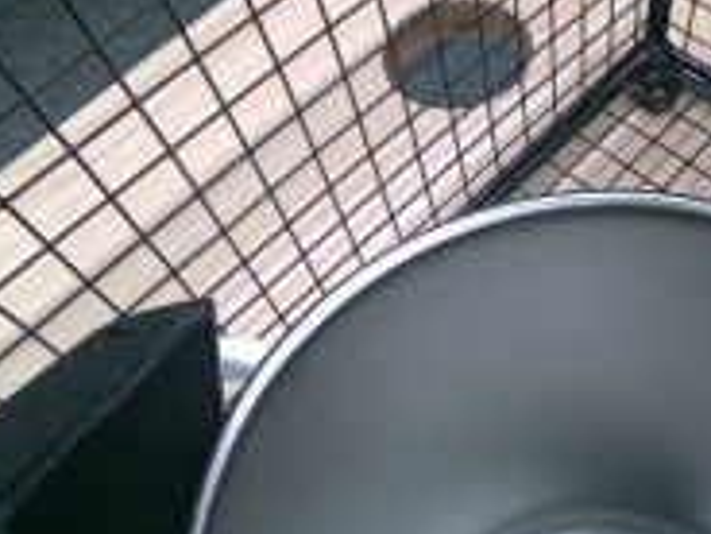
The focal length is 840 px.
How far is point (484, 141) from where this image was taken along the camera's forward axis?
0.260m

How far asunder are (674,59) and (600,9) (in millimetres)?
35

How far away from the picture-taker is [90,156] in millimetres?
296

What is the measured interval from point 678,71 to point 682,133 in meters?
0.022

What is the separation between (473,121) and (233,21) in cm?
10.3

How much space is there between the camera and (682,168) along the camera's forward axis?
237 mm

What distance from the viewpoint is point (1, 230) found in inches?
11.51

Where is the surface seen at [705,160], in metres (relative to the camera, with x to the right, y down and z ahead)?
(0.105, -0.032, 0.238)

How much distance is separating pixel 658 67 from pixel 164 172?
16.1 centimetres

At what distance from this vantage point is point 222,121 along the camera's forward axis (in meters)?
0.290

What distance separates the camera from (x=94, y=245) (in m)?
0.278

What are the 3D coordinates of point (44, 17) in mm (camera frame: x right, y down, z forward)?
(-457, -376, 1399)

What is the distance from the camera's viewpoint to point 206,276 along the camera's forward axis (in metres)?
0.260

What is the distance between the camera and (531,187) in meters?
0.248

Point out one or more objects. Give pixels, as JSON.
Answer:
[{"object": "cup", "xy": [635, 493]}]
